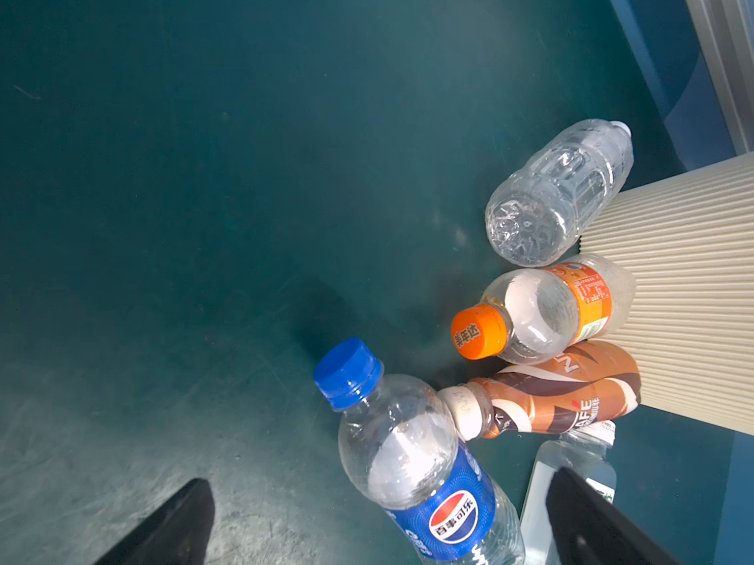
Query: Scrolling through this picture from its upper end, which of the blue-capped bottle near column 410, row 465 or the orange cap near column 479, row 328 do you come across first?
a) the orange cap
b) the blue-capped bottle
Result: a
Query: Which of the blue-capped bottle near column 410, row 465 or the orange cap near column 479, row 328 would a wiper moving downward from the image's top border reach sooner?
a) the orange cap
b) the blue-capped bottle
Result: a
